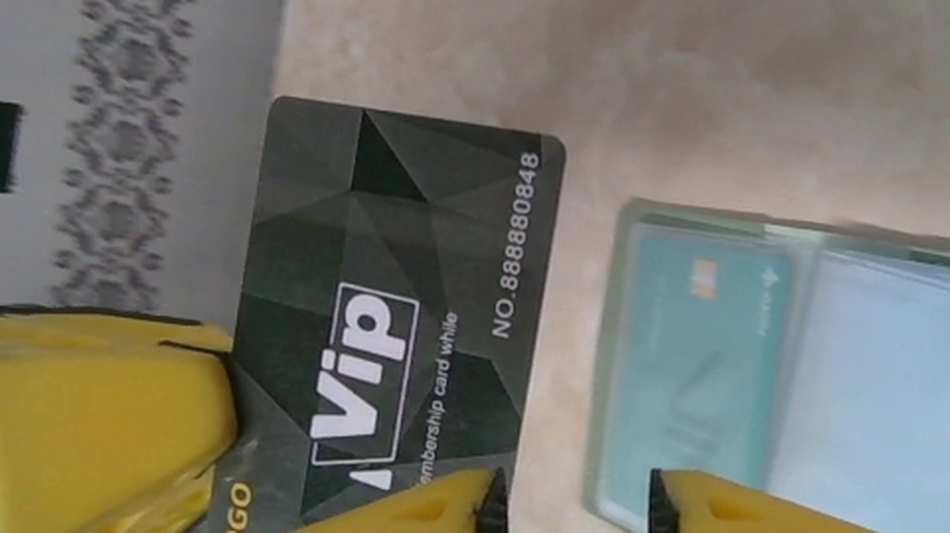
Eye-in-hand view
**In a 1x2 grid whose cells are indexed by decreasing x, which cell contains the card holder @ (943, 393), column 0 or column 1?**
Column 0.

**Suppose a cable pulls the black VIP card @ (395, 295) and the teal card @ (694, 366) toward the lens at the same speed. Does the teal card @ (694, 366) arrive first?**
No.

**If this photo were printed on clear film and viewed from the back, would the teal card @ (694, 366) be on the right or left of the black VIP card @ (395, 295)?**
Left.

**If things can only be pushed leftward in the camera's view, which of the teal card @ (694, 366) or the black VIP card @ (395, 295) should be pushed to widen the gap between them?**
The black VIP card.

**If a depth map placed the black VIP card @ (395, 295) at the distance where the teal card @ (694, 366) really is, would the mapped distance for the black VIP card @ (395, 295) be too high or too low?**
Too high.

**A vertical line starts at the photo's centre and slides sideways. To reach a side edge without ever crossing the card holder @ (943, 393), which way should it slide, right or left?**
Left.

